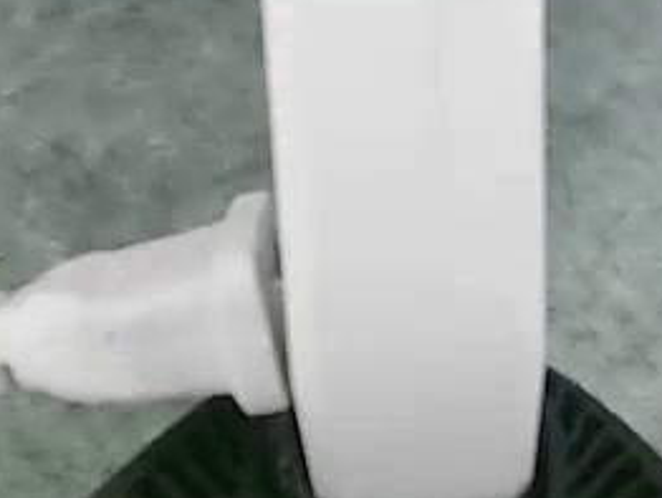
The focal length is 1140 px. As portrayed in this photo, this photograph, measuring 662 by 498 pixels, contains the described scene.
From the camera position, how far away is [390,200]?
101 millimetres

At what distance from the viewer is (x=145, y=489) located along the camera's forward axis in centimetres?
10.4

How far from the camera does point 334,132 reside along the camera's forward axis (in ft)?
0.327

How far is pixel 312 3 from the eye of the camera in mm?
96

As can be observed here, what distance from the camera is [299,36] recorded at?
0.097 m

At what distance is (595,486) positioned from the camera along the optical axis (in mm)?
104

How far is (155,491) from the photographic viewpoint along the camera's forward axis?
0.344ft

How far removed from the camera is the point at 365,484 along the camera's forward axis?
11.3 centimetres
